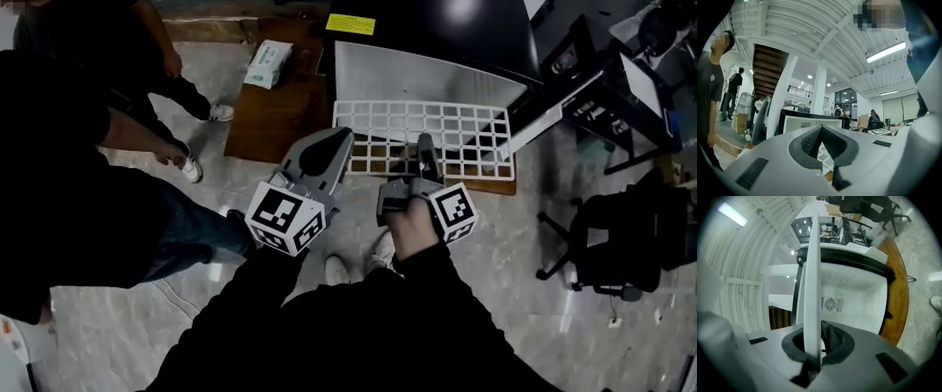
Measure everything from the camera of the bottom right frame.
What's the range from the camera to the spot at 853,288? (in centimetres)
40.5 cm
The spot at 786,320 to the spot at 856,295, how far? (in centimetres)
256.9 cm
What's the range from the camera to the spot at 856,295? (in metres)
0.404 m
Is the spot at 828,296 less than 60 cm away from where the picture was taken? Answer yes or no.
Yes
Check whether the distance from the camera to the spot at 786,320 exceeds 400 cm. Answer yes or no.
No
